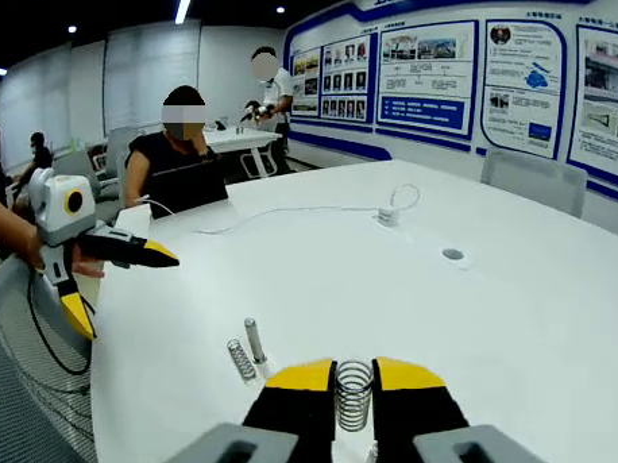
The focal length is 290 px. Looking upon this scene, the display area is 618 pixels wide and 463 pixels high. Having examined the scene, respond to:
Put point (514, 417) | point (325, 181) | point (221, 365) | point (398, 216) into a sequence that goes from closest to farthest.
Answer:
point (514, 417) < point (221, 365) < point (398, 216) < point (325, 181)

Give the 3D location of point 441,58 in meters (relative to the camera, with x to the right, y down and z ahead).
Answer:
(1.088, -1.514, 1.932)

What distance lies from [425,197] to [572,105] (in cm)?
158.6

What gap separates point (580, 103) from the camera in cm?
104.9

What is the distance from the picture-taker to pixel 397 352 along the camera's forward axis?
0.927 ft

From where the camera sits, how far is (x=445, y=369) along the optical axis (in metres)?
0.25

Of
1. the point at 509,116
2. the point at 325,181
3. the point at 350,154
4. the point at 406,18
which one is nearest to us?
the point at 325,181

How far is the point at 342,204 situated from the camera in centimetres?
71.5

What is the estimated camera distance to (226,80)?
4.13 metres

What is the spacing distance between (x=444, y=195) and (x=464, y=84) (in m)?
1.72

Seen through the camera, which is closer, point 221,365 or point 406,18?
point 221,365

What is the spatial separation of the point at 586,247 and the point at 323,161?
12.464 ft

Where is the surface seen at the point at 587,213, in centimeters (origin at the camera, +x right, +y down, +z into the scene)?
(184.5, -11.3, 121.5)

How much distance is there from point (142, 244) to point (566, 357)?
529mm

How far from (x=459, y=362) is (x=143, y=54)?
16.641ft

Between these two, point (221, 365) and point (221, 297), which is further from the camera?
point (221, 297)

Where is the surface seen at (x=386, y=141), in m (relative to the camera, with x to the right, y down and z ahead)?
(0.801, -0.963, 2.822)

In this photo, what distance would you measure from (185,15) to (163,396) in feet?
16.75

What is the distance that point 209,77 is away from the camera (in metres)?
3.99

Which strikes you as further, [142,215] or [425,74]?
[425,74]

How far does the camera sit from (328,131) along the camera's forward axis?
146.44 inches

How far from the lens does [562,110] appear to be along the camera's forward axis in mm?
1197

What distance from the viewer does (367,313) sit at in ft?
1.14
